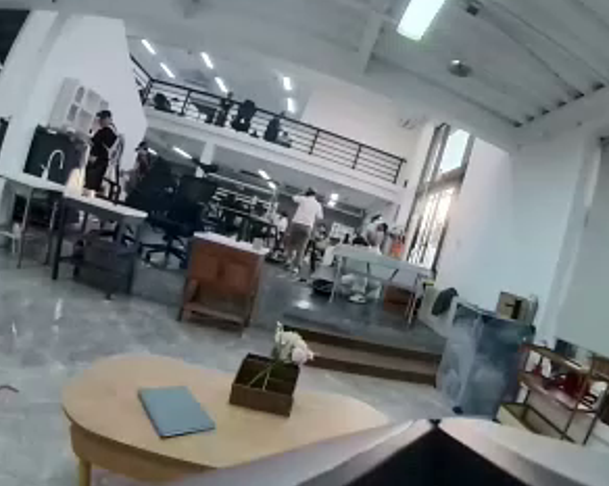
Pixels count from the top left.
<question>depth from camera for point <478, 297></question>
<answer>2.811 meters</answer>
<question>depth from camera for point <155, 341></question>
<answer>2.241 meters</answer>
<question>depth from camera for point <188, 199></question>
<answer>3.703 meters</answer>
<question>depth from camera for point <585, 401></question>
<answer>1.254 meters</answer>
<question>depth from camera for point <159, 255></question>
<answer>3.733 meters</answer>
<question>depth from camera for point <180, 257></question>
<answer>3.687 meters</answer>
